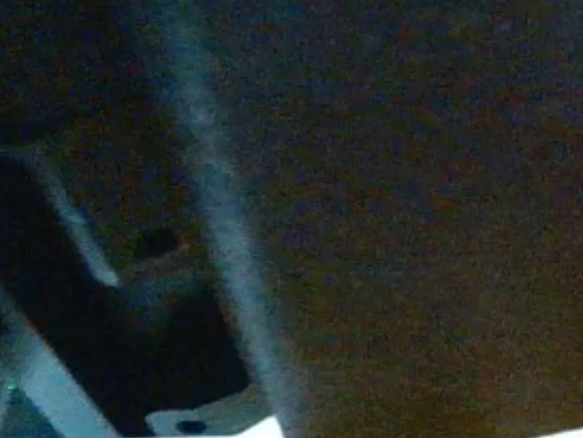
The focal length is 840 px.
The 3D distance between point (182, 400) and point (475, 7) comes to 2 in.
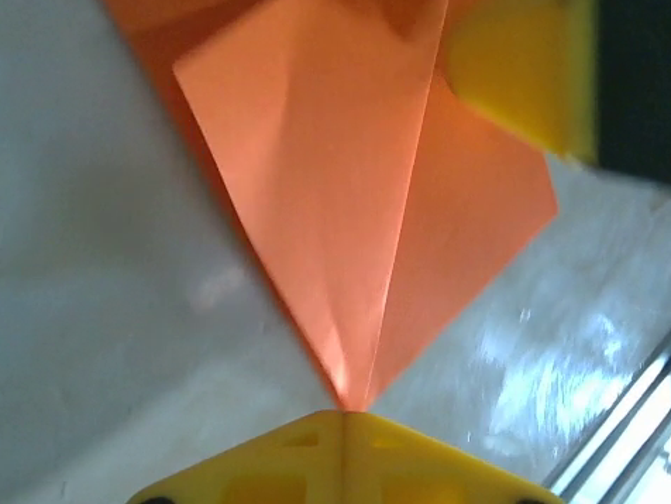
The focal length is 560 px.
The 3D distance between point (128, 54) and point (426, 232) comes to 3 in.
